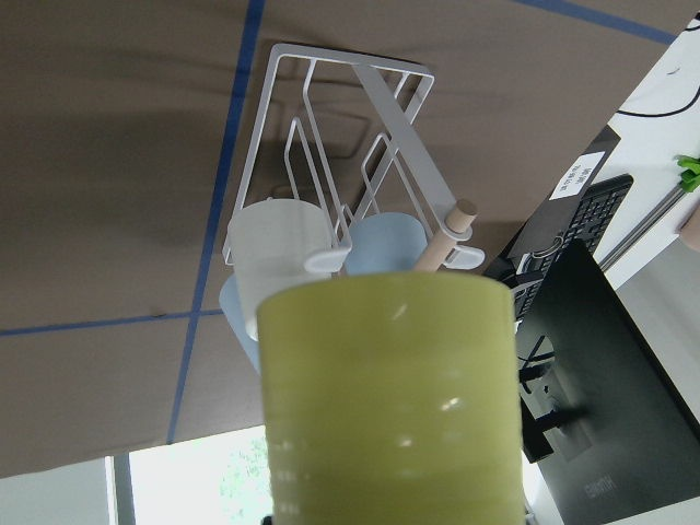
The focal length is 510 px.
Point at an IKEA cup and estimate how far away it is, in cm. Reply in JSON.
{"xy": [389, 376], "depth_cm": 10.9}
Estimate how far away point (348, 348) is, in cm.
11.2
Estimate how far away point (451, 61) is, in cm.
40.7
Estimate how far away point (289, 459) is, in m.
0.121
